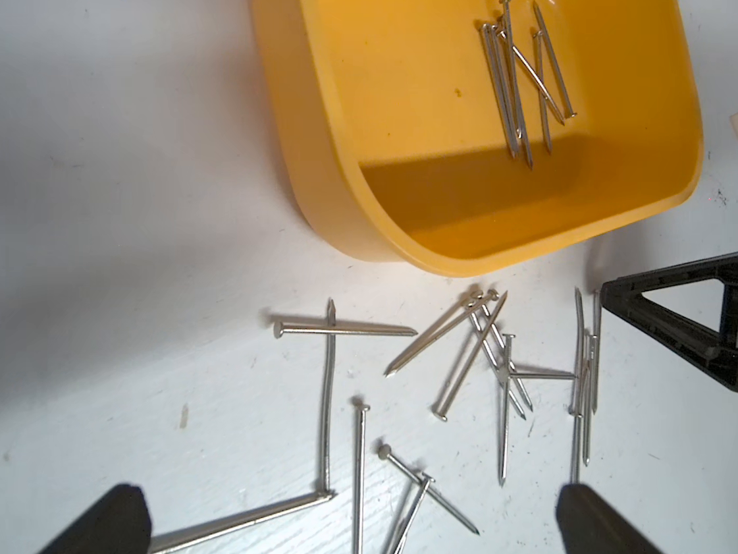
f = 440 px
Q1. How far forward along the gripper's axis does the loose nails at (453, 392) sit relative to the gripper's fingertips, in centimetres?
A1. approximately 10.4 cm

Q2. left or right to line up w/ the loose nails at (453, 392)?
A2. right

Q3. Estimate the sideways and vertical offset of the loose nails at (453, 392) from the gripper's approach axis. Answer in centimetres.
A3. right: 4.8 cm, then down: 6.9 cm

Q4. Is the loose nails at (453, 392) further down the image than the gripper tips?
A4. no

